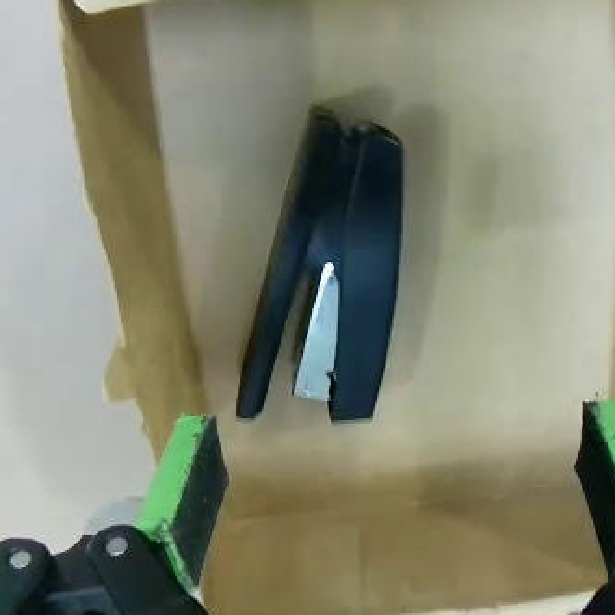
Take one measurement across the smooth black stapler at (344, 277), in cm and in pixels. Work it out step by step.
Physical size ≈ 4.6 cm
Edges: (268, 260), (395, 290)
Size in the image = √((395 − 268)² + (290 − 260)²) = 130 px
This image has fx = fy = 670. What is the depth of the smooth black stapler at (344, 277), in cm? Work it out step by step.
Depth = focal length × physical size / size in the image = 670 × 4.6 / 130 = 23.7 cm
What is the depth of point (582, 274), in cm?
27.3
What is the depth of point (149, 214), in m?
0.226
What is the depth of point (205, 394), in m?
0.277
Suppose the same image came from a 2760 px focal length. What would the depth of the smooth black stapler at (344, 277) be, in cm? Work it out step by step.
Depth = focal length × physical size / size in the image = 2760 × 4.6 / 130 = 97.7 cm
